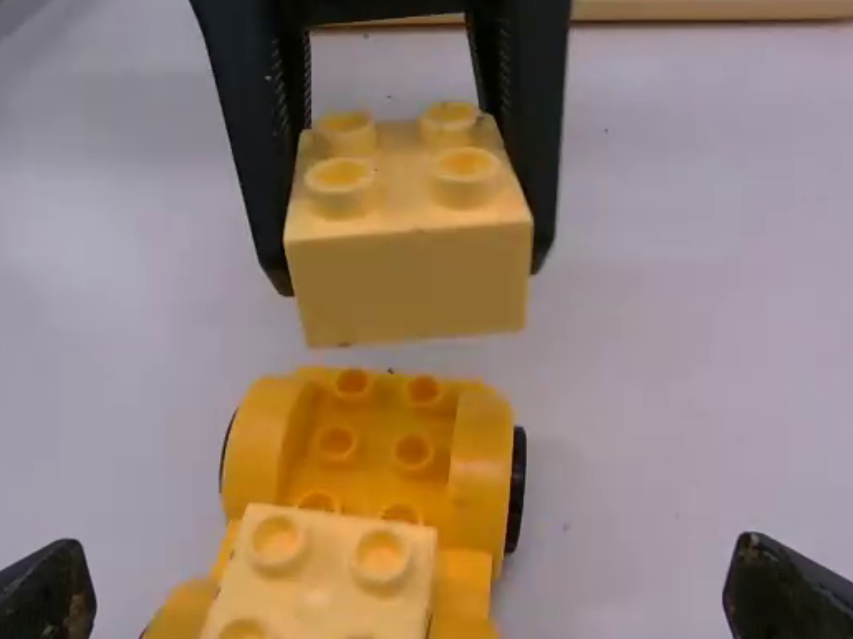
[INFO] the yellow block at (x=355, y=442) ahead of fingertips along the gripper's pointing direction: 3.6 centimetres
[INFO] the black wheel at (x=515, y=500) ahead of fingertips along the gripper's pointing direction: 3.1 centimetres
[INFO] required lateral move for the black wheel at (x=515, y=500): right
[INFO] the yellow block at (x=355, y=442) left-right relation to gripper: left
